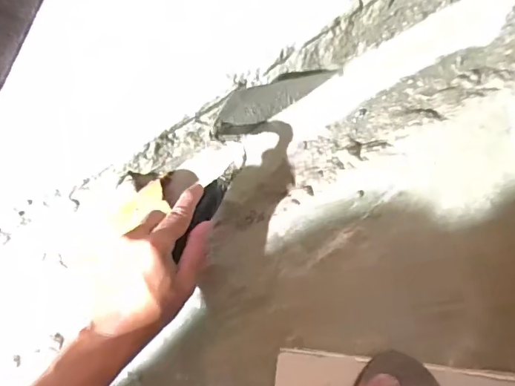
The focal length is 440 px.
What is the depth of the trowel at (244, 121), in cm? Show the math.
Edge pixels: (336, 69), (174, 262)
Physical span ≈ 27.5 cm
Apparent span = √((336 − 174)² + (262 − 69)²) = 252 px
Distance from the camera = focal length × physical span ÷ apparent span = 440 × 27.5 ÷ 252 = 48.0 cm
